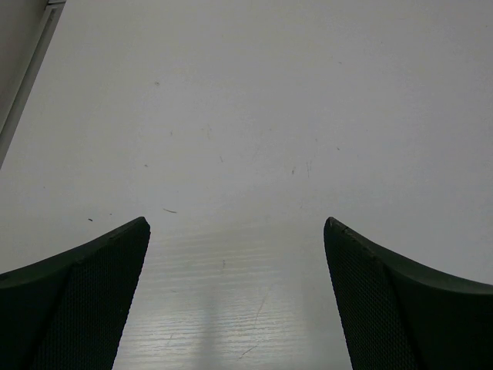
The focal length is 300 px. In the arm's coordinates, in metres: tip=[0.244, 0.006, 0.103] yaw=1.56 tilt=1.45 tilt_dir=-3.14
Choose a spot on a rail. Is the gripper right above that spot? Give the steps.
Rail: pixel (27, 77)
Going straight down, the gripper lands at: (245, 276)
Offset right in the image: about -0.305 m
Offset up in the image: about 0.277 m
Image right, in the arm's axes = (cos(yaw), sin(yaw)) = (cos(1.56), sin(1.56)) = (0.011, 1.000)
Image up, in the arm's axes = (-sin(yaw), cos(yaw)) = (-1.000, 0.011)
Move = offset right * image right + offset up * image up = -0.305 * (0.011, 1.000) + 0.277 * (-1.000, 0.011) = (-0.280, -0.302) m
New position = tip + move = (0.244, 0.006) + (-0.280, -0.302) = (-0.036, -0.296) m
Length of the move = sqrt((-0.280)^2 + (-0.302)^2) = 0.412 m
Lined up (within 0.02 m)? 0.412 >= 0.02, so no
